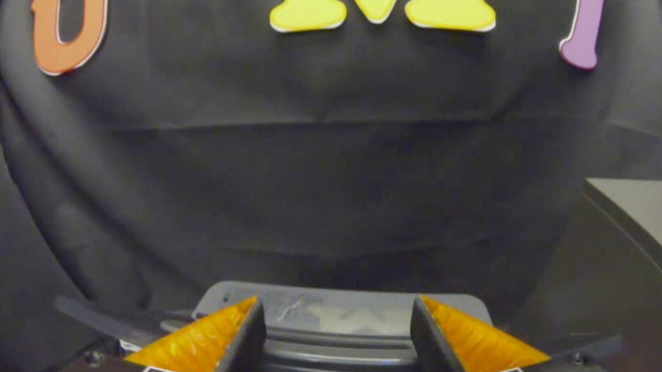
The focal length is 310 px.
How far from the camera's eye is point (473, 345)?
0.096 m

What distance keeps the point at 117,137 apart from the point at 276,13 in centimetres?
41.7

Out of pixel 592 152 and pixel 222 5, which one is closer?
pixel 222 5

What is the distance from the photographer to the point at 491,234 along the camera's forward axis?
1.981ft

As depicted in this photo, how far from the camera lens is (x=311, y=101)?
1.586ft

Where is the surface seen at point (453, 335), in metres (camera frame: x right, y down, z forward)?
(0.050, 0.072, 0.107)

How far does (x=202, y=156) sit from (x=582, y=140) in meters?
0.775

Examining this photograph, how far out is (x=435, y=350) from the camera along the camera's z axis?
10.0 centimetres

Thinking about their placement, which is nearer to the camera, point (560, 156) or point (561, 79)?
point (561, 79)

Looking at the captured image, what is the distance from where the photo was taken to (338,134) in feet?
1.674

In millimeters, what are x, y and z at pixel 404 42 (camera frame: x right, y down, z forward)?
(113, -256, 427)

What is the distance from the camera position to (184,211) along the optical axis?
0.603 meters

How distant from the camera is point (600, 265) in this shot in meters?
0.175

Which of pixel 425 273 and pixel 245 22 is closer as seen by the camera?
pixel 245 22

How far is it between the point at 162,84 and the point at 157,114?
0.215ft

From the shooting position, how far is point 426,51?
0.433 metres

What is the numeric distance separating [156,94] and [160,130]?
0.257ft
